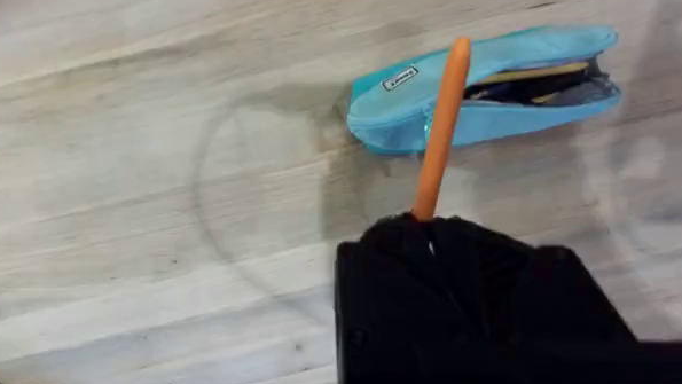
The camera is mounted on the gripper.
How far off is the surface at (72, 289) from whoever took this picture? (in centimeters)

43.4 centimeters

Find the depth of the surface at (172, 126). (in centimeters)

41.7 centimeters

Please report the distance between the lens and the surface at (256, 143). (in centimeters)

42.4 centimeters

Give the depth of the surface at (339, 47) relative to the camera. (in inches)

16.3 inches

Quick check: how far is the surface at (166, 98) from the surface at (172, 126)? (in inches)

1.1 inches

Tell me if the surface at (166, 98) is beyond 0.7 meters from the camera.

no

